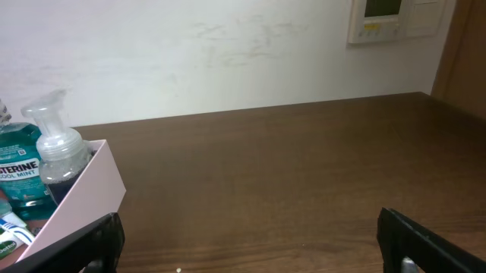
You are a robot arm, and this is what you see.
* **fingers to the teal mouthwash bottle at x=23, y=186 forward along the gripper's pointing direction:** 17.7 cm.
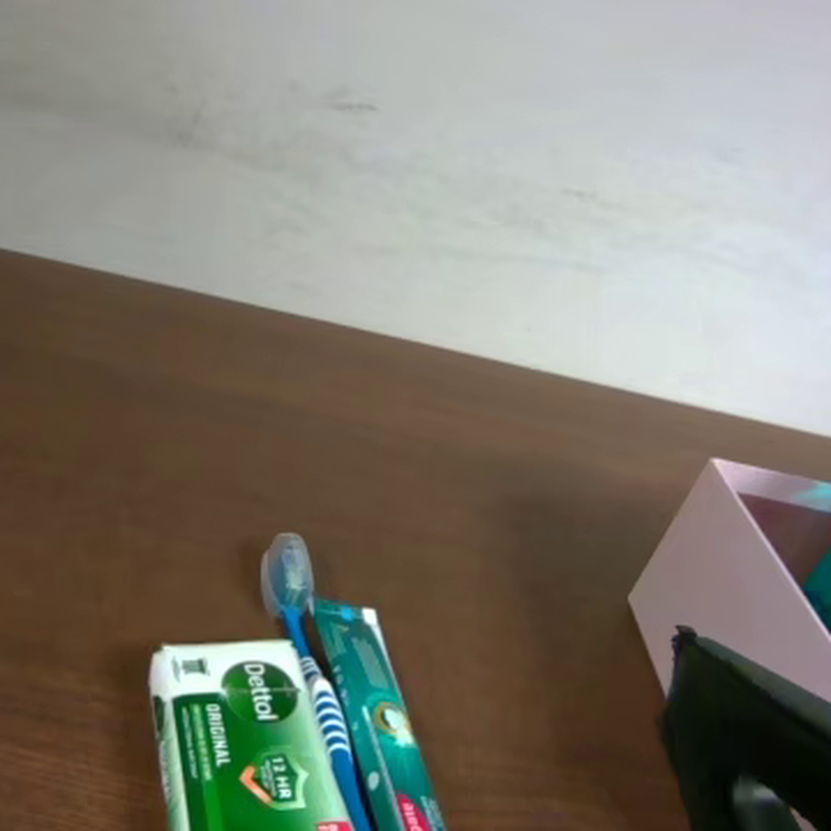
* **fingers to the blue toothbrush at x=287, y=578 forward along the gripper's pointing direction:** 19.4 cm.
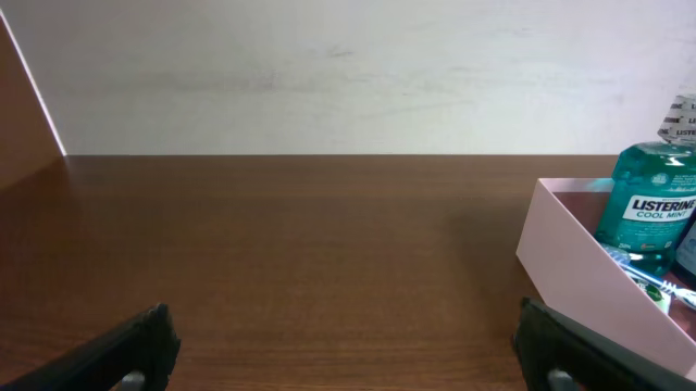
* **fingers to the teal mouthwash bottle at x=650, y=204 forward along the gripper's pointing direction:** 19.4 cm.
